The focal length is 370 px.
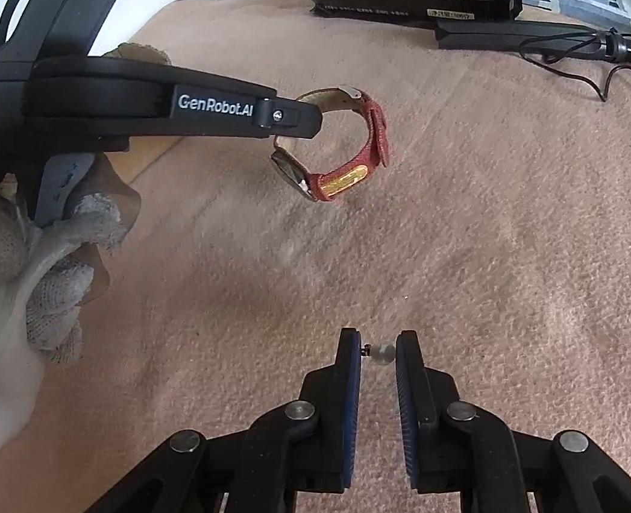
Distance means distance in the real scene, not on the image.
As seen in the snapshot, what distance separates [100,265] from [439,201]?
6.45 inches

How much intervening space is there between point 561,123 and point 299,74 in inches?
8.42

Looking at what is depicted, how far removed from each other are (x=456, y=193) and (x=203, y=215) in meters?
0.148

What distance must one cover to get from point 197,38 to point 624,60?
49.7cm

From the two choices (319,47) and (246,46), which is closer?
(319,47)

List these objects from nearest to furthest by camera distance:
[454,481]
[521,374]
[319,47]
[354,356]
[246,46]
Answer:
[454,481] < [354,356] < [521,374] < [319,47] < [246,46]

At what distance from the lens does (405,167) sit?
204 millimetres

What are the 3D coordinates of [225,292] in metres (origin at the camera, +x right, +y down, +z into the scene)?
(-0.046, 0.018, 0.186)

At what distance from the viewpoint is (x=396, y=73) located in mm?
261

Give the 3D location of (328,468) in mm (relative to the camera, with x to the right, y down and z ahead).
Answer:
(1, 42, 65)

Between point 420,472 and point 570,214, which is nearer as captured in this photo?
point 420,472

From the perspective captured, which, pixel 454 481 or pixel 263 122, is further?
pixel 263 122

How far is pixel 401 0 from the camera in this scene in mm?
289

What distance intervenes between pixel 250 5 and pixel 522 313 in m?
0.517

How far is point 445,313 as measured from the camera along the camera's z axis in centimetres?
15.2

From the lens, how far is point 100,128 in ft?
0.245

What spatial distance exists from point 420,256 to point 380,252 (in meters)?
0.019

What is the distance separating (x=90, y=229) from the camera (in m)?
0.112

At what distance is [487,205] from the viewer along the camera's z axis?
177 millimetres

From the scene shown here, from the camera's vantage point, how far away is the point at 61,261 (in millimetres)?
111

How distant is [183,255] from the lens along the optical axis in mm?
207

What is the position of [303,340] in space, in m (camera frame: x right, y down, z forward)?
(-0.006, 0.037, 0.162)

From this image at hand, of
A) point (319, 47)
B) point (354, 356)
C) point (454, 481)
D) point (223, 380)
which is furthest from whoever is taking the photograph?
point (319, 47)
